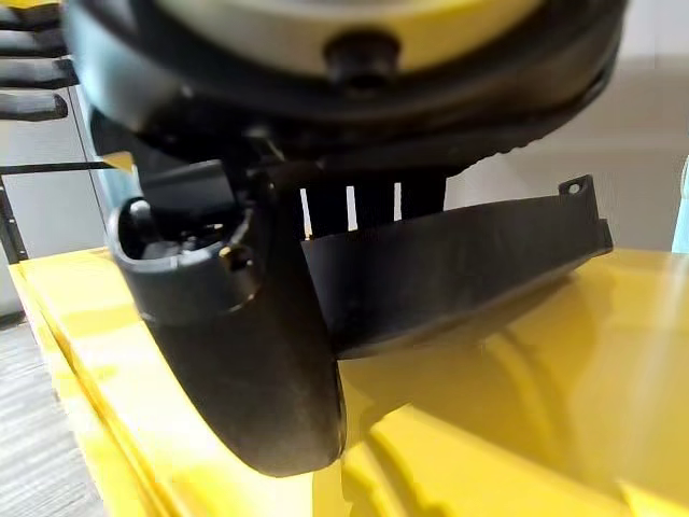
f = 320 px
- Which one is more distant from the lens: the surface at 468,318 or the surface at 194,470? Use a full sentence.
- Out of the surface at 468,318 and the surface at 194,470, the one further from the camera is the surface at 194,470.
- Can you tell me whether the surface at 169,414 or the surface at 427,147 is closer to the camera? Use a full sentence.
- Measured from the camera, the closer of the surface at 169,414 and the surface at 427,147 is the surface at 427,147.
- Could you estimate how far the surface at 277,183 is from the camera (cm)? Use a full sentence.
- From where the picture was taken, the surface at 277,183 is about 6.8 cm away.
- The surface at 255,147 is less than 10 cm from camera, true?
- yes
